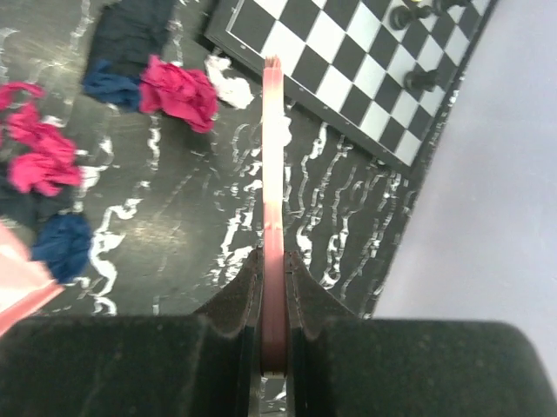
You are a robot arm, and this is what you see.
How far back from the lens is pixel <88, 73>? Answer in millimetres. No need to be exact. Number only.
262
I'd like the distance from the camera to pixel <110, 183>. Answer in millimetres. No need to be exact. Number only.
295
From the camera, how far is pixel <516, 298>? Answer in millimetres. No need to be exact. Number only.
407
depth check: pixel <180, 262> vs pixel <232, 347>, which is farther
pixel <180, 262>
